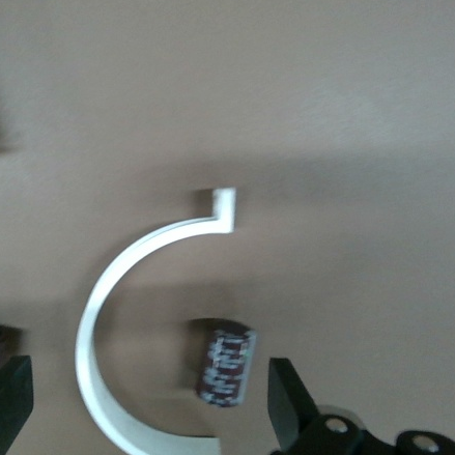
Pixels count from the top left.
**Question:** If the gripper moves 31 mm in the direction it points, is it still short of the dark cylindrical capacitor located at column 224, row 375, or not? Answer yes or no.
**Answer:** Yes.

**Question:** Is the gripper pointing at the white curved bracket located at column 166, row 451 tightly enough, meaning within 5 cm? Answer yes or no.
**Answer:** No.

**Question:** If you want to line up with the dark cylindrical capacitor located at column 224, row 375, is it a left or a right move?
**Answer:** Right.

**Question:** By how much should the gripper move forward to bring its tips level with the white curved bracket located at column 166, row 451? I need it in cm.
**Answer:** Approximately 8.7 cm.

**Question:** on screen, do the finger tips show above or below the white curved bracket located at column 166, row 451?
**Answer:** Above.

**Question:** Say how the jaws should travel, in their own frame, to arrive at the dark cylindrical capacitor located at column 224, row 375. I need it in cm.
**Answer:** Right: 3.9 cm; down: 3.3 cm; forward: 7.2 cm.

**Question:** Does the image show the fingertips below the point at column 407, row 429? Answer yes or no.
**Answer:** No.

